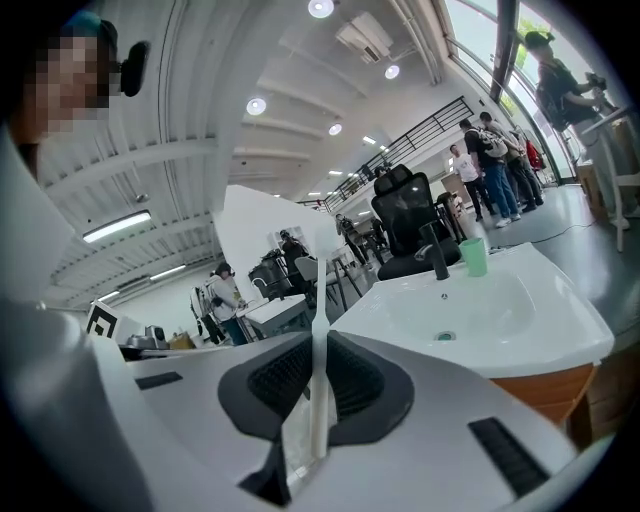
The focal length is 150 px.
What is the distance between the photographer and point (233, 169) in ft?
16.612

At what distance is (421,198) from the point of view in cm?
97.4

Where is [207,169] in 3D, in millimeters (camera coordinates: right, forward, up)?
(-1606, 1665, 1258)

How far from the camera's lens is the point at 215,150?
1341 millimetres

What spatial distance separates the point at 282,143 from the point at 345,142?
8.356ft

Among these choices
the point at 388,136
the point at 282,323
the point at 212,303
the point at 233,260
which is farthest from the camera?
the point at 388,136

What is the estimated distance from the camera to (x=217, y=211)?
100.67 inches

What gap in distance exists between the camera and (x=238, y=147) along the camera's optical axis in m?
4.323

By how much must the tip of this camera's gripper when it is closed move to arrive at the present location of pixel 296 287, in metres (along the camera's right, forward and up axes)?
(-0.326, 1.912, -0.346)

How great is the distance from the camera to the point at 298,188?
7063mm

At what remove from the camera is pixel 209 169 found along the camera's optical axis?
164.6 cm

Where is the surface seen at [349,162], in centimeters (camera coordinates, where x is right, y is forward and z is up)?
(123.7, 588.1, 416.1)

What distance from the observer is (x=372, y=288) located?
0.627m

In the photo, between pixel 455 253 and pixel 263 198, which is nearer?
pixel 455 253

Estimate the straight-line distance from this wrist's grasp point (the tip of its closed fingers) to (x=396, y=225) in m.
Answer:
1.242

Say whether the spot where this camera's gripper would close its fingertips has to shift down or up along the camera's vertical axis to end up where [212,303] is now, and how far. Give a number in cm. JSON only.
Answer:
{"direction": "down", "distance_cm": 51.7}

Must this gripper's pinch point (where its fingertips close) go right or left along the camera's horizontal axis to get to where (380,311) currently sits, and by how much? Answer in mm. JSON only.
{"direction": "right", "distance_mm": 194}

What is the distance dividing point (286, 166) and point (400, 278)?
7.468 metres

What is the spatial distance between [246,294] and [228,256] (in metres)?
0.796

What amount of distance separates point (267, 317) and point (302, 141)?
273.26 inches

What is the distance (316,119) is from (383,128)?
2497mm

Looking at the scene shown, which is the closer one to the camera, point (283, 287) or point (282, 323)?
point (282, 323)

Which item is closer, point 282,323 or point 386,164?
point 282,323

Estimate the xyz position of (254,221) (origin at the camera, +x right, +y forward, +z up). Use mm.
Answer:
(-1542, 3295, 852)

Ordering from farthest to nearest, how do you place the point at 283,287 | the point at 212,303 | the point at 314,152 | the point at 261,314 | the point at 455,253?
the point at 314,152, the point at 283,287, the point at 212,303, the point at 261,314, the point at 455,253

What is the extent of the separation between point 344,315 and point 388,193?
1.094 metres

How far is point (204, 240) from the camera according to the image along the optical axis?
12.114ft
